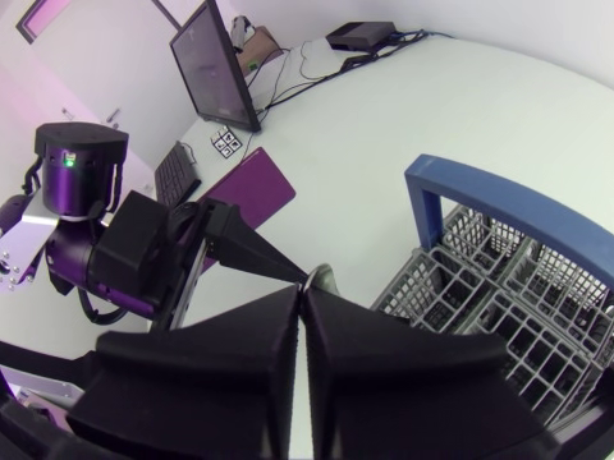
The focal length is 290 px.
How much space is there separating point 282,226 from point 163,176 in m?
0.674

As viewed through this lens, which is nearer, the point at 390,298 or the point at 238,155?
the point at 390,298

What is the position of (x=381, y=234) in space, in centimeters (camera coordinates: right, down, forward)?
(9.9, 0.6, 37.6)

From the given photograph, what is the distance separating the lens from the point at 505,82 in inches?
15.35

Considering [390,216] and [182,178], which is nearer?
[390,216]

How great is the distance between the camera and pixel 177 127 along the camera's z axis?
208.5 cm

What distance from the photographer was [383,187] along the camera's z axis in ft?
1.372

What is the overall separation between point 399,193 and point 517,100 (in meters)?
0.279

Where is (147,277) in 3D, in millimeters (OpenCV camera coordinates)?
(-106, 33, 172)

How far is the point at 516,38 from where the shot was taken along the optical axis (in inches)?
15.43

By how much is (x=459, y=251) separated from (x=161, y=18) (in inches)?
96.35

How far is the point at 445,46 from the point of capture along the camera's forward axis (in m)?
0.545

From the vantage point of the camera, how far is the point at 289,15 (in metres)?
1.209

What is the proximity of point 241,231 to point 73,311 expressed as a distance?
5.269 ft

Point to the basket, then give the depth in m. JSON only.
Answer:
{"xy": [522, 325], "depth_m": 0.136}

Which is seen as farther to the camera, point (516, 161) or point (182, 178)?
point (182, 178)

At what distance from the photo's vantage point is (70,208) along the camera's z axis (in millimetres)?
150

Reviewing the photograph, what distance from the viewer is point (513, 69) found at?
1.293 feet
